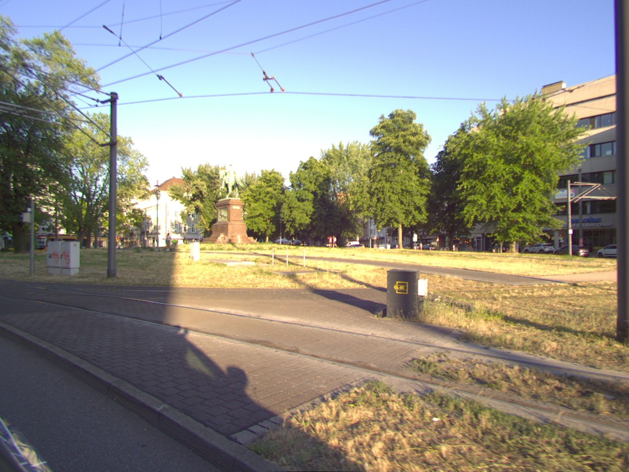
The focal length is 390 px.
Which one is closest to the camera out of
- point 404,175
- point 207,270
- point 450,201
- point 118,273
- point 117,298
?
point 117,298

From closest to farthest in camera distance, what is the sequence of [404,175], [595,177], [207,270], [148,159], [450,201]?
[207,270] < [404,175] < [450,201] < [595,177] < [148,159]

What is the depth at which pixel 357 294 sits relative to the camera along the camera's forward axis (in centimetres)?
1114

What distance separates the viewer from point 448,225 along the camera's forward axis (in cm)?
5095

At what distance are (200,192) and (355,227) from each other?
32203 millimetres

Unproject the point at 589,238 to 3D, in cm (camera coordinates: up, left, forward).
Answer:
(-40, -4271, 6046)

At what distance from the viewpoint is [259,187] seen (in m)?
71.6

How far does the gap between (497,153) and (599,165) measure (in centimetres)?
2883

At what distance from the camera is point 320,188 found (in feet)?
208

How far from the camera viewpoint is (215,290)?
1230 centimetres

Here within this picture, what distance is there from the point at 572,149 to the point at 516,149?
5.52 meters

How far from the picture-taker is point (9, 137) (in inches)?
1340

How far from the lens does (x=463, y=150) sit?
39.0m

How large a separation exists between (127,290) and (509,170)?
35403mm

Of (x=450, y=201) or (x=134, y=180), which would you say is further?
(x=134, y=180)

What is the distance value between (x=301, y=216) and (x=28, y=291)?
51.1 meters

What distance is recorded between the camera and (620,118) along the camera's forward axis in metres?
5.43

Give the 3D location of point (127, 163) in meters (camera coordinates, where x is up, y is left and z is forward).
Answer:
(13.24, 35.14, 73.95)

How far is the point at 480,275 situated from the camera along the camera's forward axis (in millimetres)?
15589

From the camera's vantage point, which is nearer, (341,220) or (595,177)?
(595,177)

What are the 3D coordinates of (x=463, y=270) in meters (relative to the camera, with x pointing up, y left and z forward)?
(-1.57, -7.00, 18.33)

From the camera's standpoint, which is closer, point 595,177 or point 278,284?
point 278,284

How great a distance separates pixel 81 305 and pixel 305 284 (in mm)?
6680
